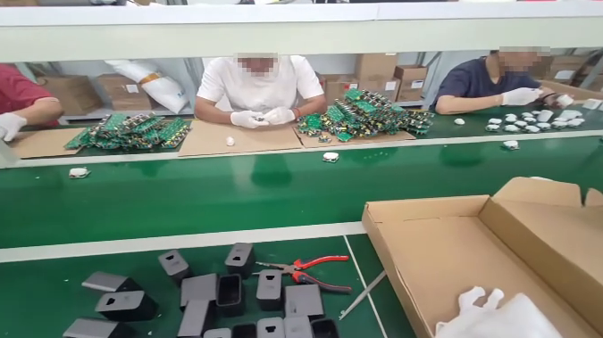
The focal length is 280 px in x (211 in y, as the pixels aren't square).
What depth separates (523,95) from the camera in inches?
45.73

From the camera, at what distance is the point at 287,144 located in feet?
3.042

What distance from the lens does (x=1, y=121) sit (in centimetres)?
89.9

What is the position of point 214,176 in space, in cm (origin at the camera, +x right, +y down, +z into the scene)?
(-35.3, 4.1, 114.8)

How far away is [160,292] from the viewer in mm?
420

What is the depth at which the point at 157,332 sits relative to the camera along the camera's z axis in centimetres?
36.0

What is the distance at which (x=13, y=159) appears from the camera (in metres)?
0.820

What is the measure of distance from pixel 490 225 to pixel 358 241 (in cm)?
25.9

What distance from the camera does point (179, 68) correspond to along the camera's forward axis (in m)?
2.947

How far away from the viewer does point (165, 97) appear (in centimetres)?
300.9

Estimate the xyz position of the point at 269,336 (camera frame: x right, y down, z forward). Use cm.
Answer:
(-3.8, 26.5, 31.0)

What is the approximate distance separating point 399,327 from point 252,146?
0.737m

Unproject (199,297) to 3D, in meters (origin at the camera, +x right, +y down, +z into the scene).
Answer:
(-0.139, 0.232, 0.362)

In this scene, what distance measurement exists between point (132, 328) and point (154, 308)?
38 millimetres

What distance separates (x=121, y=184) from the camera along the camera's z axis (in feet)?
3.166

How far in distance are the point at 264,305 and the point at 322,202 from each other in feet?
3.587
